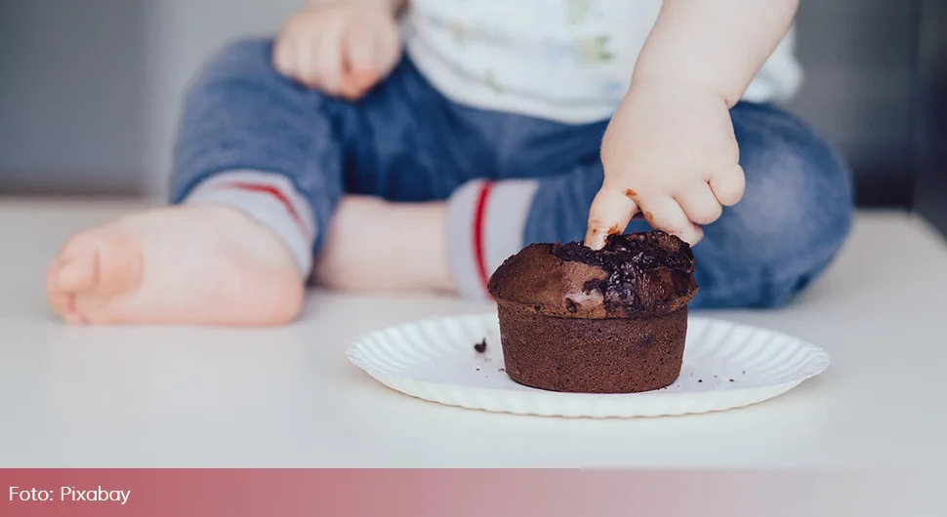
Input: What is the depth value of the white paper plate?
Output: 620 mm
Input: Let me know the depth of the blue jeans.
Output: 906 mm
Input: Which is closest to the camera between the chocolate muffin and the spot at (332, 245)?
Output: The chocolate muffin
